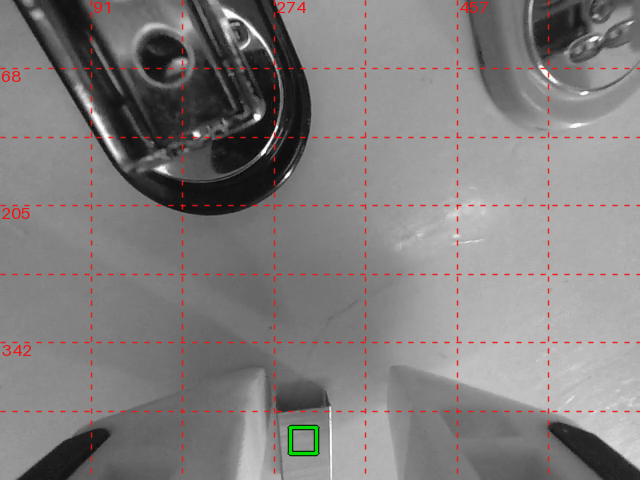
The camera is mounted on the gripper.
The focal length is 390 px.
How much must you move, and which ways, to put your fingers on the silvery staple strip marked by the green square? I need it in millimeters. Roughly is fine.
6 millimeters left, 13 millimeters down and 5 millimeters back
